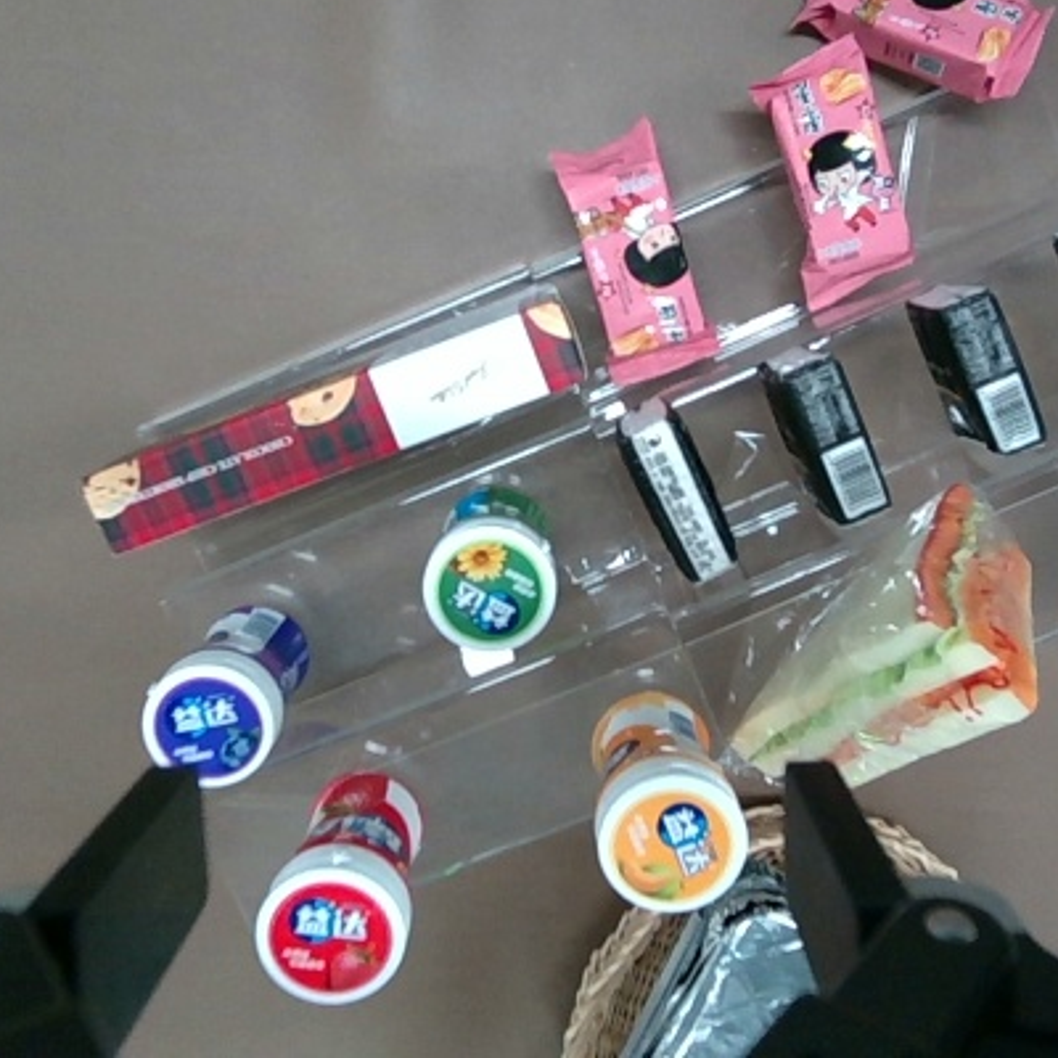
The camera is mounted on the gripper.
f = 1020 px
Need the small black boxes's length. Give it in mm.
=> 78mm
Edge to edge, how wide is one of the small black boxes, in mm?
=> 34mm
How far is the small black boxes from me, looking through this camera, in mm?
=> 437mm
